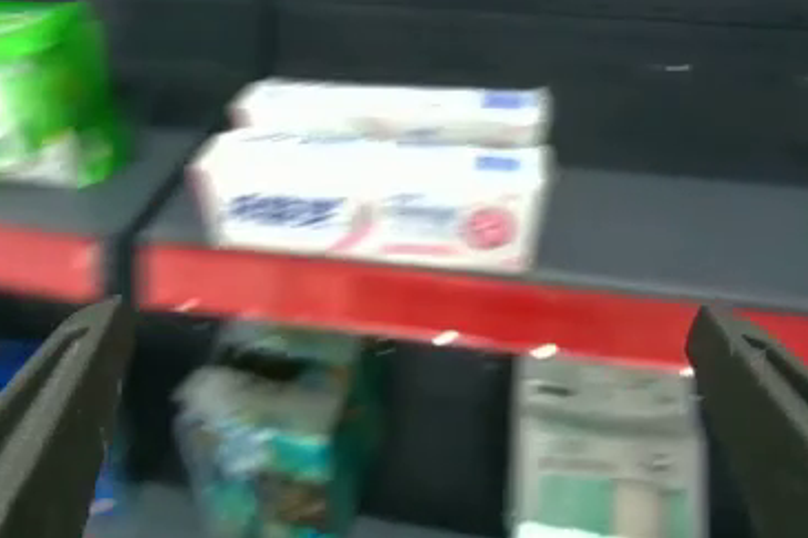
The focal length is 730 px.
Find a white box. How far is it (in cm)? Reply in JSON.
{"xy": [461, 116], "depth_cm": 42.9}
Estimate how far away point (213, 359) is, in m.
0.623
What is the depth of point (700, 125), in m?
0.534
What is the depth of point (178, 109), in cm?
55.7
